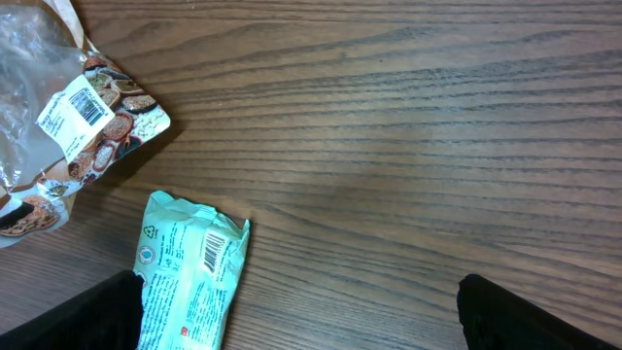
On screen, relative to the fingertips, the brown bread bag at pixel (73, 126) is higher.
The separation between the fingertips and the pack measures 5.7 in.
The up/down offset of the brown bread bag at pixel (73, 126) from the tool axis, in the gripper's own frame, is 0.5 in up.
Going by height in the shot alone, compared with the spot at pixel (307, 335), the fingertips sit higher.
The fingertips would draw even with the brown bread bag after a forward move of 5.0 in.
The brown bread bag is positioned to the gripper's left.
